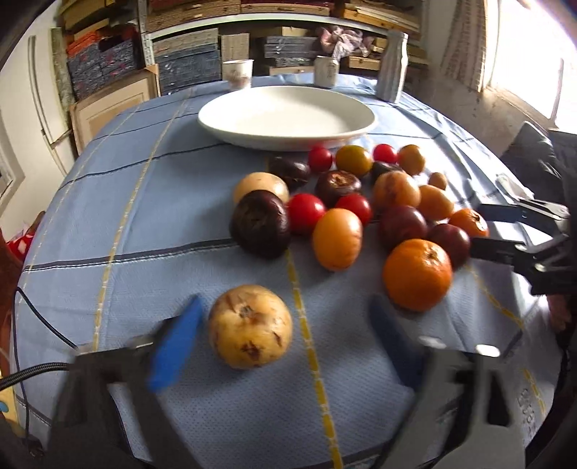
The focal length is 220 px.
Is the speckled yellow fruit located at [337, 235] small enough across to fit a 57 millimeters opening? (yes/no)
Yes
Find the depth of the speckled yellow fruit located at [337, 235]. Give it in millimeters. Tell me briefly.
About 130 millimeters from the camera.
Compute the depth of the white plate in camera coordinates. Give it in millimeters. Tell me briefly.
Around 311 millimeters.
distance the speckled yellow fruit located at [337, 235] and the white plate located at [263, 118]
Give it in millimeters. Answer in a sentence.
I'd say 268 millimeters.
